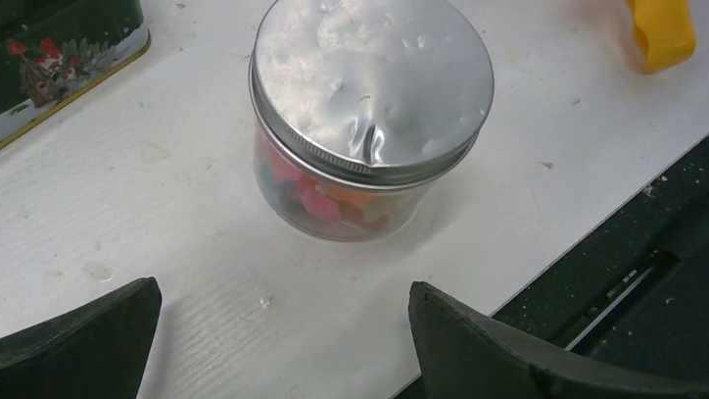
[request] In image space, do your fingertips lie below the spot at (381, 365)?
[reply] no
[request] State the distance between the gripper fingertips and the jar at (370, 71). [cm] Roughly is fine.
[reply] 8 cm
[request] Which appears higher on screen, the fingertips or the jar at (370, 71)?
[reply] the jar at (370, 71)
